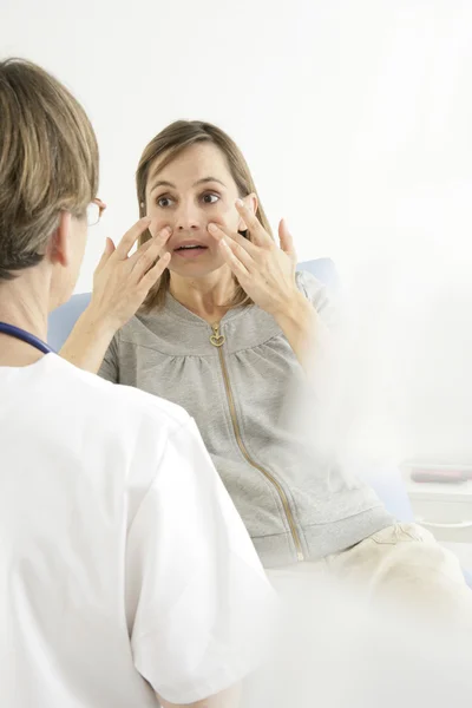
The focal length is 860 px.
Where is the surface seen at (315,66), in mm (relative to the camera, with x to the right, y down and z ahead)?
(163, -589, 1755)

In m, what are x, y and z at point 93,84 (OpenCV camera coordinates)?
(-0.44, -0.84, 2.67)

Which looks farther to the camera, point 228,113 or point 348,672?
point 228,113

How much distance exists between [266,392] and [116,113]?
1605 millimetres

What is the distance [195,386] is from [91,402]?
0.70 meters

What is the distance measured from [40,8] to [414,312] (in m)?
2.34

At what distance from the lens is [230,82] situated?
2551mm

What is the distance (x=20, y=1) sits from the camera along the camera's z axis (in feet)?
8.94

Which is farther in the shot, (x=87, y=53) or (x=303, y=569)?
(x=87, y=53)

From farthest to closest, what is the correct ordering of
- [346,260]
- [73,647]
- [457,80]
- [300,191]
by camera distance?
[300,191], [346,260], [457,80], [73,647]

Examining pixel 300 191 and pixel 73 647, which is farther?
pixel 300 191

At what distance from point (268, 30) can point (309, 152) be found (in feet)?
1.75

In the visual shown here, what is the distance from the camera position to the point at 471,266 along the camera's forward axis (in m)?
0.75

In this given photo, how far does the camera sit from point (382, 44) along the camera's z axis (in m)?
0.91

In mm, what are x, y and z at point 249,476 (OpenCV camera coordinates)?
(19, 172, 1204)

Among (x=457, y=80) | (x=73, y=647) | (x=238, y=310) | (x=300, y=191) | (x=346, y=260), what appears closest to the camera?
(x=73, y=647)

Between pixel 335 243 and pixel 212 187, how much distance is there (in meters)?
0.32

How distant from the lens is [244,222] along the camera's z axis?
1.40 m

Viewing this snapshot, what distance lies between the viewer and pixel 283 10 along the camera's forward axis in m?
2.39

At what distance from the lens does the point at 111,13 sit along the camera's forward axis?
265cm

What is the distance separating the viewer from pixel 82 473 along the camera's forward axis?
602mm

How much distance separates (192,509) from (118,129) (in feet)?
7.17

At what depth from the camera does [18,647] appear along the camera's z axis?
62 centimetres
